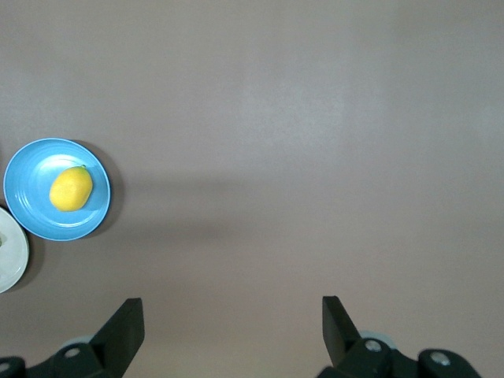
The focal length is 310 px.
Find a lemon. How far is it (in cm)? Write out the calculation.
Position in the image: (72, 190)
Endpoints: (71, 168), (71, 211)
Apparent span = 211 − 168 = 43 px
Real span ≈ 8.0 cm
Depth = focal length × real span ÷ apparent span = 310 × 8.0 ÷ 43 = 57.7 cm
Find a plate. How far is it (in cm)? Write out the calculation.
Position in the image: (31, 213)
Endpoints: (57, 138), (57, 240)
Apparent span = 240 − 138 = 102 px
Real span ≈ 19.8 cm
Depth = focal length × real span ÷ apparent span = 310 × 19.8 ÷ 102 = 60.2 cm
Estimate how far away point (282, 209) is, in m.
0.619
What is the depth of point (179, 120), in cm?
59.1
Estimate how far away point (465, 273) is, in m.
0.646
